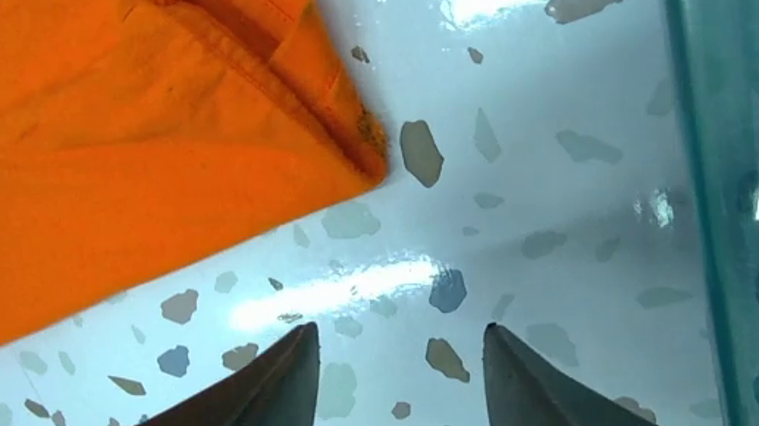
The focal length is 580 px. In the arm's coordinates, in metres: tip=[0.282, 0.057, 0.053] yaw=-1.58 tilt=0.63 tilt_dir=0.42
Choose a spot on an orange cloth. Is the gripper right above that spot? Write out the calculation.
Orange cloth: pixel (140, 97)
Going straight down, the gripper lands at: (440, 283)
Gap right in the image ≈ -0.092 m
Gap up in the image ≈ 0.059 m
Image right, in the arm's axes = (cos(yaw), sin(yaw)) = (cos(-1.58), sin(-1.58)) = (-0.009, -1.000)
Image up, in the arm's axes = (-sin(yaw), cos(yaw)) = (1.000, -0.009)
Move = gap right × image right + gap up × image up = -0.092 × (-0.009, -1.000) + 0.059 × (1.000, -0.009) = (0.060, 0.091) m
New position = tip + move = (0.282, 0.057) + (0.060, 0.091) = (0.342, 0.148) m
Distance to move = √(0.060² + 0.091²) = 0.109 m
Lined up (within 0.02 m)? 0.109 ≥ 0.02, so no
